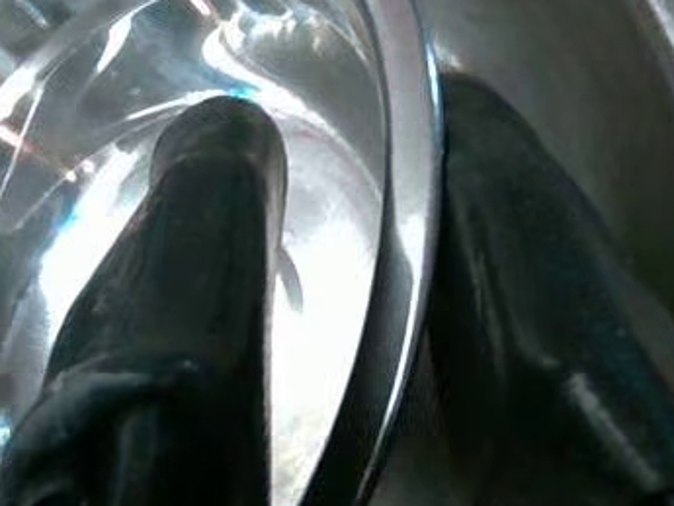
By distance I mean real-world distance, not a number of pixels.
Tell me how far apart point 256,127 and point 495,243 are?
30mm

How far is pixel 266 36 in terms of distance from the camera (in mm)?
140

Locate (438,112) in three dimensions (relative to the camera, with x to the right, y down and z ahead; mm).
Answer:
(10, -14, 78)

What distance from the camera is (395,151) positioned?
0.249 feet

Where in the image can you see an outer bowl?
(618,120)

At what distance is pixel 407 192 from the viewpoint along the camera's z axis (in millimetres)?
74

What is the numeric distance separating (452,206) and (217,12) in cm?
8.7

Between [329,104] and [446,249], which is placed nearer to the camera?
[446,249]

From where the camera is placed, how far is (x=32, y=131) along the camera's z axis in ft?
0.55

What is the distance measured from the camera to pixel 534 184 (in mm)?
72

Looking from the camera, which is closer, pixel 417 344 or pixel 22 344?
pixel 417 344

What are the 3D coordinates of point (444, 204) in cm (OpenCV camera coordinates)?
(1.0, -0.5, 7.4)

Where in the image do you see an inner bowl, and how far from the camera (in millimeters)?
(71,258), 171 millimeters

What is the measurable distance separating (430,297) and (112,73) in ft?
0.37

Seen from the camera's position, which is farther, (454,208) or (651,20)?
(651,20)

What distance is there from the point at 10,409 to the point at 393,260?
123mm

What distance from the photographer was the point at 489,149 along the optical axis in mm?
76

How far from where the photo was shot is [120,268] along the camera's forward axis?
6.8cm

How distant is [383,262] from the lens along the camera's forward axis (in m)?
0.07
